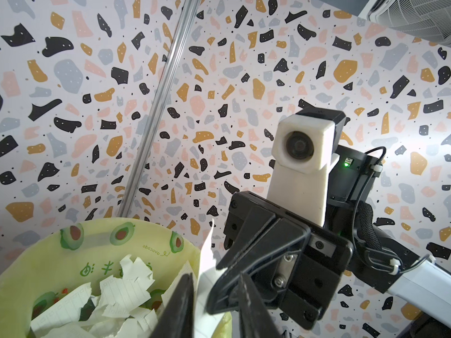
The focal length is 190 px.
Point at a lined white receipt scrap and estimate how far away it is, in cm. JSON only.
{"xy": [63, 312], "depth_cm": 27.1}
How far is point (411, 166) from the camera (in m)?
0.529
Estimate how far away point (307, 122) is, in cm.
12.2
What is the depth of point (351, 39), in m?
0.527
